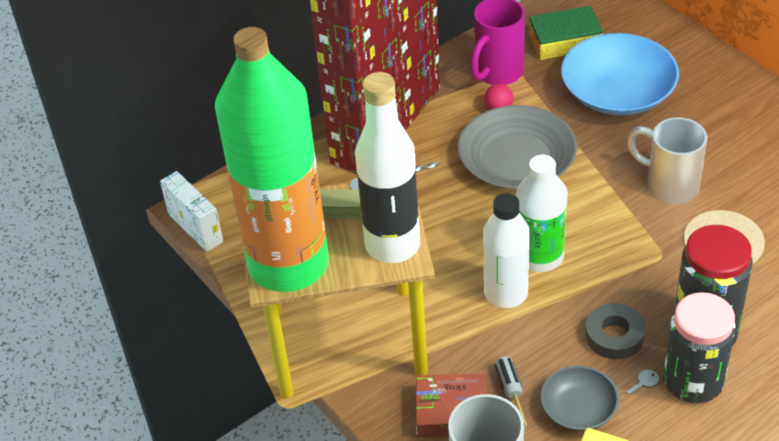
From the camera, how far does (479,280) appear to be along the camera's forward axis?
5.620 feet

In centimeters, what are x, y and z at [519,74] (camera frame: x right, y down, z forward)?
(18.2, -20.3, 195.2)

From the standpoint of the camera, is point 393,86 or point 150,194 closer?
point 393,86

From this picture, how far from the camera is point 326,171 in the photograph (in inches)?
73.06

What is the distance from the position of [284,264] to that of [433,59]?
551mm

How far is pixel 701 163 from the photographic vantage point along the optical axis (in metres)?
1.744

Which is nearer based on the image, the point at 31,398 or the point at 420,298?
the point at 420,298

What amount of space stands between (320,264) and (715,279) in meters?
0.430

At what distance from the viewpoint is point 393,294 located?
170.6cm

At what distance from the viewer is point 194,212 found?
1.730 meters

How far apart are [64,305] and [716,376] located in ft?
5.740

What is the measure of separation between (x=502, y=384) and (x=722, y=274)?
0.277 m

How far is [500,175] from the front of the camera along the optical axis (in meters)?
1.826

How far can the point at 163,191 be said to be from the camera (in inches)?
70.16

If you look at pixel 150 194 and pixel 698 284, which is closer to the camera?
pixel 698 284

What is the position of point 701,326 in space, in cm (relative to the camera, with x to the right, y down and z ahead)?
(33.3, 11.3, 149.2)

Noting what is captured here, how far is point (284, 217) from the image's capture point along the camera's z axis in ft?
4.562
